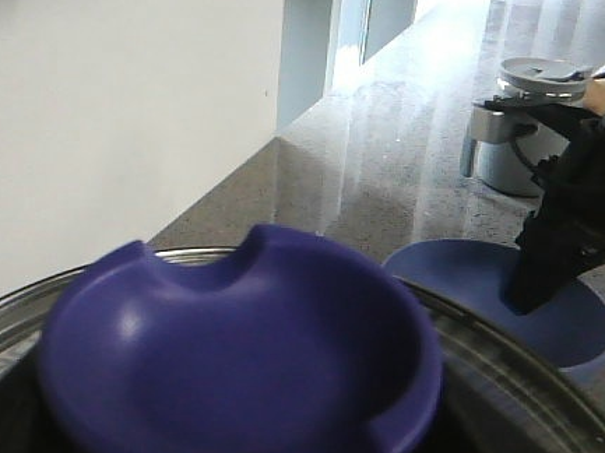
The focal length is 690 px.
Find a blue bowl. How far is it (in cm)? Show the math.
Pixel: (253, 383)
Edge pixels: (56, 304), (427, 428)
Span in the image = √((427 − 56)² + (428 − 304)²) = 391 px
Physical span ≈ 6.1 cm
Distance from the camera = focal length × physical span ÷ span in the image = 690 × 6.1 ÷ 391 = 10.8 cm
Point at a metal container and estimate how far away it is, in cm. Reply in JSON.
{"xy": [523, 379], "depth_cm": 17.4}
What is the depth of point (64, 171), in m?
0.49
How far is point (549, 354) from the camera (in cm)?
48.2
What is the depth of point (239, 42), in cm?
69.8
